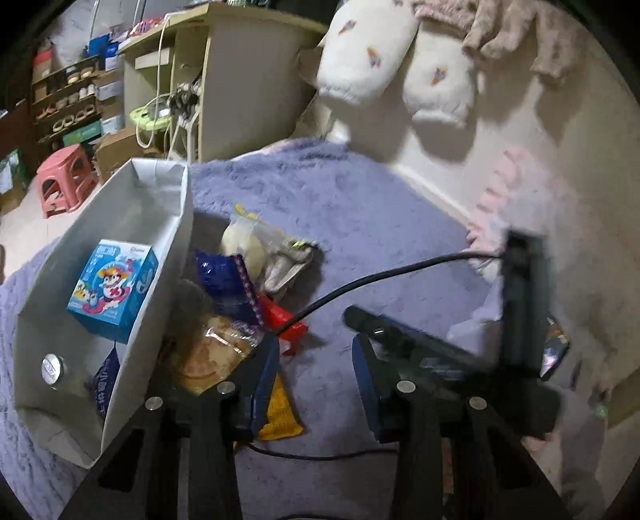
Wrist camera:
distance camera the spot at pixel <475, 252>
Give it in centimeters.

Approximately 41.0 centimeters.

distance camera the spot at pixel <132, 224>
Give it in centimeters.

Approximately 28.4 centimeters.

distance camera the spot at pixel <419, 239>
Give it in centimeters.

Approximately 44.5 centimeters.

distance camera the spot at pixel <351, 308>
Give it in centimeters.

Approximately 19.0 centimeters.

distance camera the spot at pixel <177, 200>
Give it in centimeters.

Approximately 29.4 centimeters.

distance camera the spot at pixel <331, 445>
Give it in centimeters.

Approximately 21.0 centimeters.

